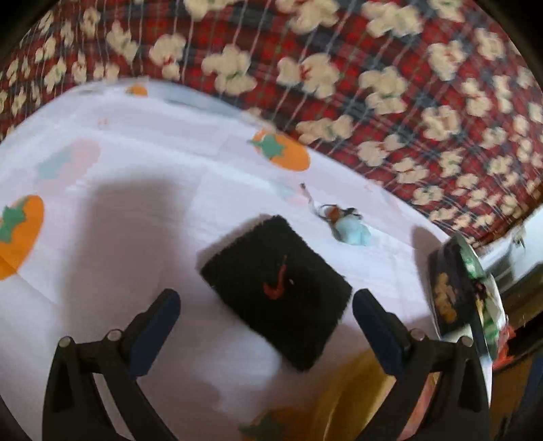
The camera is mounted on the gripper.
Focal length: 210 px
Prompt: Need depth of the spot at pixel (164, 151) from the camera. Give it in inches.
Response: 7.3 in.

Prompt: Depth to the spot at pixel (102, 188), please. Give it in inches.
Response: 5.2 in.

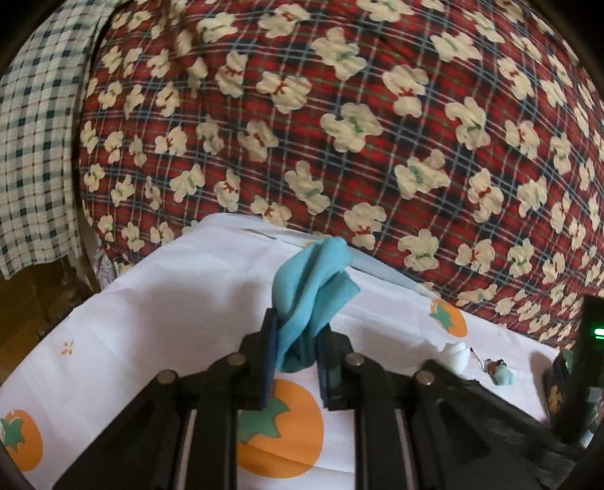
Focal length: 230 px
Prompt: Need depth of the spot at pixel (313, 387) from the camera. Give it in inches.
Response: 6.9 in.

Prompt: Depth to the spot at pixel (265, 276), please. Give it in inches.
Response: 11.3 in.

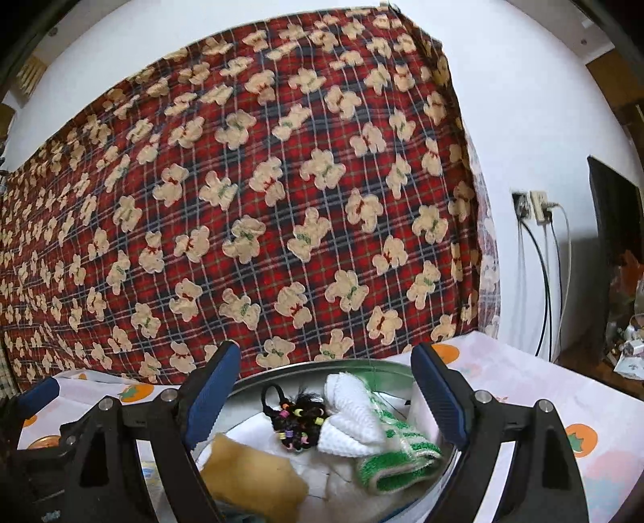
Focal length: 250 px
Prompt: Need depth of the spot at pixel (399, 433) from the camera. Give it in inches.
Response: 5.9 in.

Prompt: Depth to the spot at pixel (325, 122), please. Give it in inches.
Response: 14.8 in.

